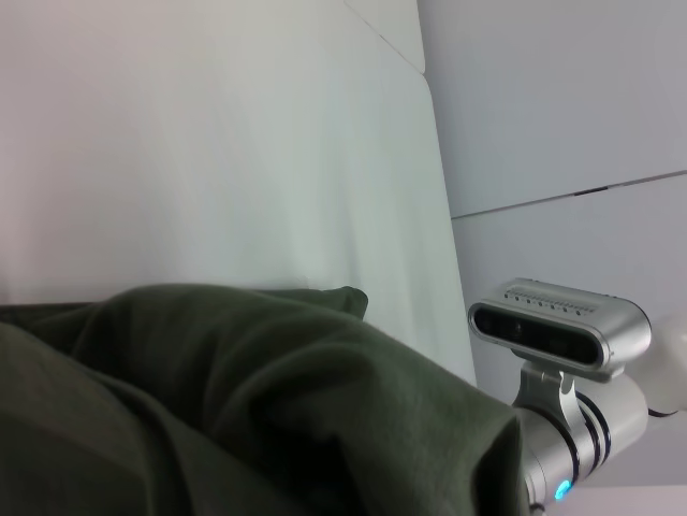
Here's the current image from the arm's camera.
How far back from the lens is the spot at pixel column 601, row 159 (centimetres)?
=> It's about 83.9cm away.
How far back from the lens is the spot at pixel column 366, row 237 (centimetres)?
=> It's about 60.9cm away.
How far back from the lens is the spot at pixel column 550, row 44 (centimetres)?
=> It's about 86.2cm away.
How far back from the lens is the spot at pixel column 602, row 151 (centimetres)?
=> It's about 83.8cm away.
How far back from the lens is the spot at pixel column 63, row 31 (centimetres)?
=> It's about 30.9cm away.
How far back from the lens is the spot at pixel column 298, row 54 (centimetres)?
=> It's about 54.0cm away.
